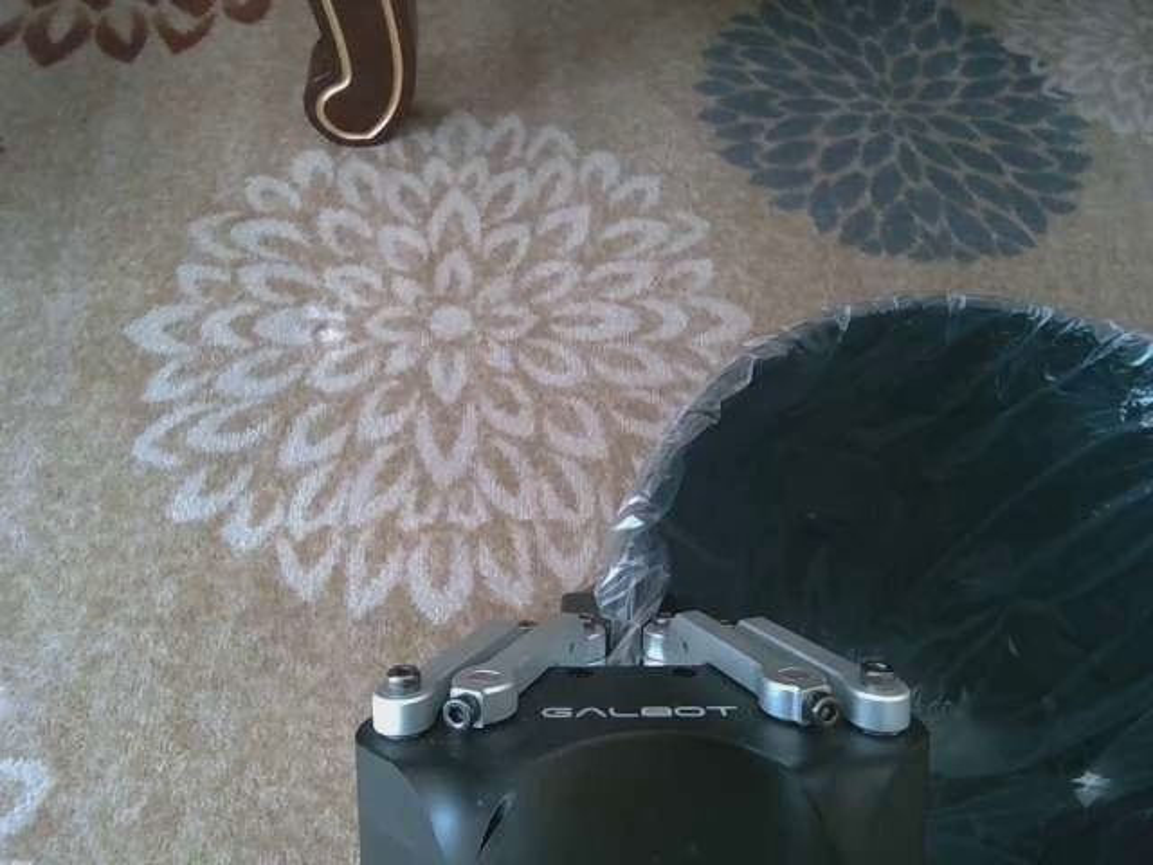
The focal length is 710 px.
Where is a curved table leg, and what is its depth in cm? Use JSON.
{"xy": [363, 71], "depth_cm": 54.7}
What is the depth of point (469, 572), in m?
0.454
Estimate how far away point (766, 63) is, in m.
0.691
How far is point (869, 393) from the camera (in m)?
0.229
